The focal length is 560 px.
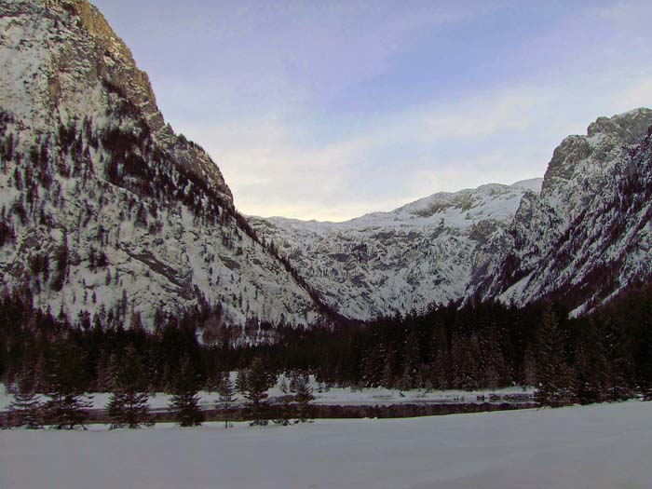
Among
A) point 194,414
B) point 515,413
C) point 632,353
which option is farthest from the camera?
point 632,353

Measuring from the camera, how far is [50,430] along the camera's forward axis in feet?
149

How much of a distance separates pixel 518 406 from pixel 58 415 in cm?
5544

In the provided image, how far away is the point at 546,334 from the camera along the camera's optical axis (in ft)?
234

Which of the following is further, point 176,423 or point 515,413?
point 176,423

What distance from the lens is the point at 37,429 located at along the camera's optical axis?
48.2m

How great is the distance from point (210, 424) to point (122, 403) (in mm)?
9525

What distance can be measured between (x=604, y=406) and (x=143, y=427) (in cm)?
3996

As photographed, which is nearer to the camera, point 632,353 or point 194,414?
point 194,414

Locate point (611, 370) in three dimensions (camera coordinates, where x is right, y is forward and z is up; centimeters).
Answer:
(3252, 6400, -1432)

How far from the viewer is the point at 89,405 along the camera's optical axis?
209 feet

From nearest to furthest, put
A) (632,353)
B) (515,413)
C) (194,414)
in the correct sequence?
(515,413) < (194,414) < (632,353)

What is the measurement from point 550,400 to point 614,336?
13.4m

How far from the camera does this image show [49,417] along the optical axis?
56875 millimetres

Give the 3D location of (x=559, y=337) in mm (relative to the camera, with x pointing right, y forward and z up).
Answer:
(29922, 72062, -11945)

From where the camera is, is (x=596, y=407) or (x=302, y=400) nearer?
(x=596, y=407)

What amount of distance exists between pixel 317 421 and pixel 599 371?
3354cm

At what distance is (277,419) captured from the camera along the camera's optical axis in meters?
53.8

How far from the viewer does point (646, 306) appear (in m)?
78.9

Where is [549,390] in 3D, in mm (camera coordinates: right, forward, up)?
(24626, 62031, -16143)

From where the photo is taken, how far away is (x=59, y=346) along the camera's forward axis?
71.6 m

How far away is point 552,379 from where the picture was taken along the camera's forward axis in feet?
205

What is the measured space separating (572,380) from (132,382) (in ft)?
156
